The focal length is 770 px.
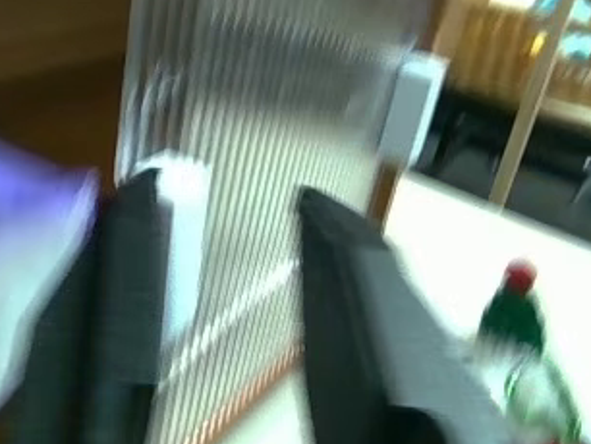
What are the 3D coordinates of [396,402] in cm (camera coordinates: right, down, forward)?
(1.0, 1.8, 8.1)

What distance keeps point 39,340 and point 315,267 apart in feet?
0.13

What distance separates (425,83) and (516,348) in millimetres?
181

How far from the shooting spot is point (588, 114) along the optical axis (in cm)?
112.2

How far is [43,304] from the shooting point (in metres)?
0.08

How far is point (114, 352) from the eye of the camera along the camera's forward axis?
3.06 inches

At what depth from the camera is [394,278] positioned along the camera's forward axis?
9.7 centimetres

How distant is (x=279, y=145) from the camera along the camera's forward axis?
0.24 meters

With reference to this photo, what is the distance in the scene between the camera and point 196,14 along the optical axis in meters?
0.19

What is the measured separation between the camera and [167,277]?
0.298 ft

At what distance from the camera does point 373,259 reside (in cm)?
9.9

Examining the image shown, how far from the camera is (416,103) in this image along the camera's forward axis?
0.35 metres

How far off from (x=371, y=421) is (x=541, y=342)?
40.5 cm

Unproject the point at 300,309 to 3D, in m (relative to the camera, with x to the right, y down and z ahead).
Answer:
(0.000, 0.012, 0.108)

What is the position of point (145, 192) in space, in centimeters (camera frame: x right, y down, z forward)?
(-2.1, -0.4, 10.7)
